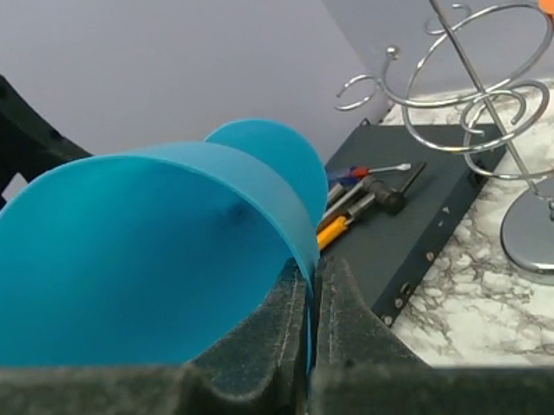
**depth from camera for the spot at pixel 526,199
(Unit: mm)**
587

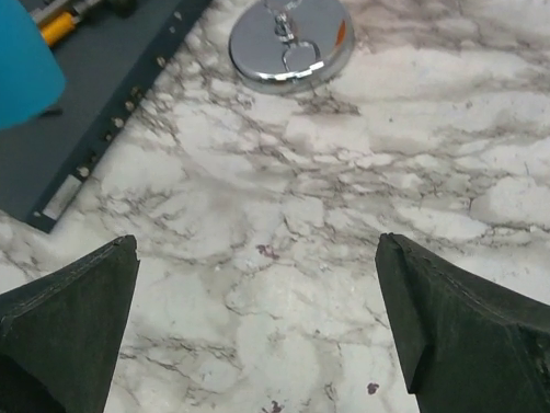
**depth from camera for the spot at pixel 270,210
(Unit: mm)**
423

